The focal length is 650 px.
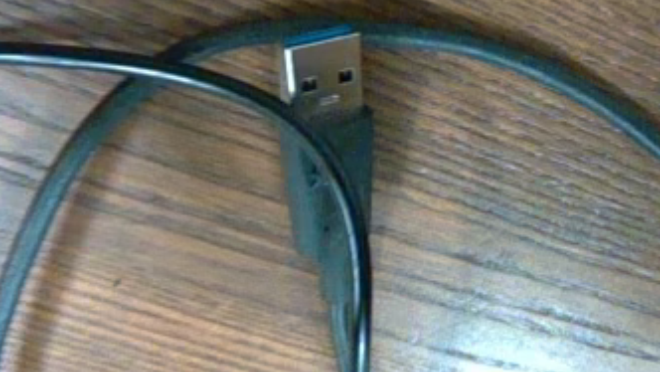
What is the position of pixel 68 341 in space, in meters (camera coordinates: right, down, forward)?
(-0.049, 0.030, 0.130)

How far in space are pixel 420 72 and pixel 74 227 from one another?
0.221ft

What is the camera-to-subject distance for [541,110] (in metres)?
0.112

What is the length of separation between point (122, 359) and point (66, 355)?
0.41 inches

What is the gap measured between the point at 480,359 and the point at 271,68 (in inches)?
2.80

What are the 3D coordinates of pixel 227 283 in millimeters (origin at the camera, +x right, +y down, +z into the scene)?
(-19, 18, 125)

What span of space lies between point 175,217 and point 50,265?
25 millimetres

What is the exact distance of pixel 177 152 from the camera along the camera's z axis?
11.6 cm

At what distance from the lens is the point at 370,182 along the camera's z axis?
0.381 ft

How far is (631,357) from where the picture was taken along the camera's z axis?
12.9cm

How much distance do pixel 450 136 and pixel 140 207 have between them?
57 millimetres

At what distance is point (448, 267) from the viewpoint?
0.123 m

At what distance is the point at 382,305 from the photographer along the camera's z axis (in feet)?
0.413

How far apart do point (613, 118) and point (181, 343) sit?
3.61 inches

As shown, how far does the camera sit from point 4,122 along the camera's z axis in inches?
4.52

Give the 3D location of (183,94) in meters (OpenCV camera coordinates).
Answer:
(-0.024, -0.015, 0.112)

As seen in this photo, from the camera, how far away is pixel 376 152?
0.115 meters

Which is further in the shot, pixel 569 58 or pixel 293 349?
pixel 293 349

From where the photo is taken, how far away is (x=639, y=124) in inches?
4.35
